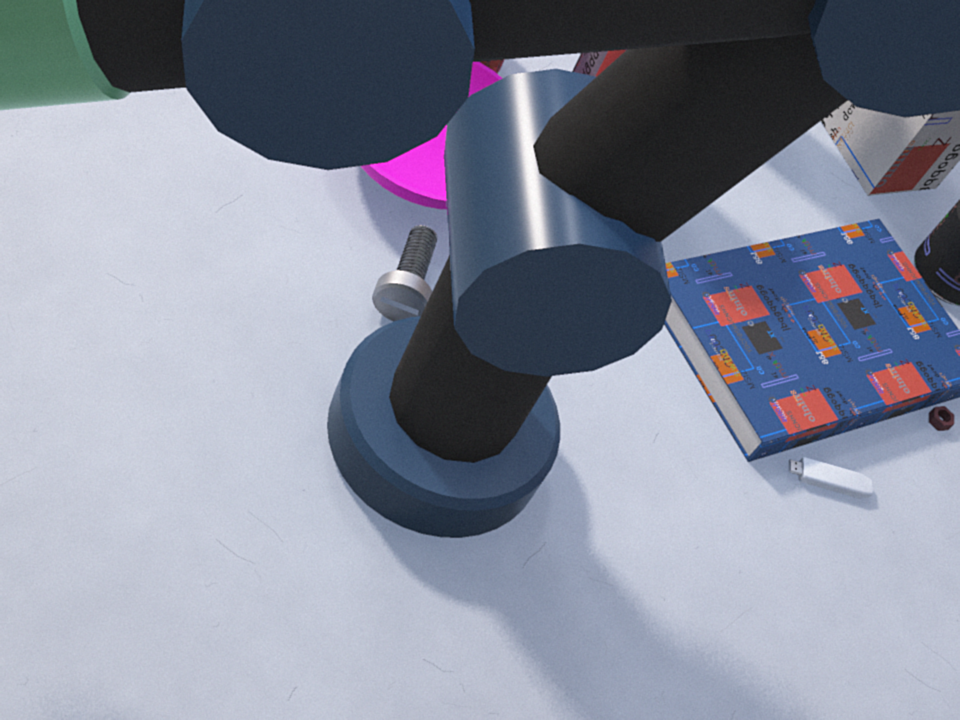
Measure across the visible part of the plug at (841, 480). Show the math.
Real span: about 4.8 cm
Edge pixels: (788, 465), (871, 489)
Span in pixels = sqrt((871 - 788)^2 + (489 - 465)^2) = 86 px
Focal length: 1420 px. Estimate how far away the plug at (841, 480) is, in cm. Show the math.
Depth = focal length * real span / span in pixels = 1420 * 4.8 / 86 = 79.3 cm
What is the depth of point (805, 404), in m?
0.777
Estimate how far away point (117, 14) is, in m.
0.419
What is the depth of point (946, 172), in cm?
94.1
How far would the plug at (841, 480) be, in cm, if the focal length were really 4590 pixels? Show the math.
Depth = focal length * real span / span in pixels = 4590 * 4.8 / 86 = 256.2 cm
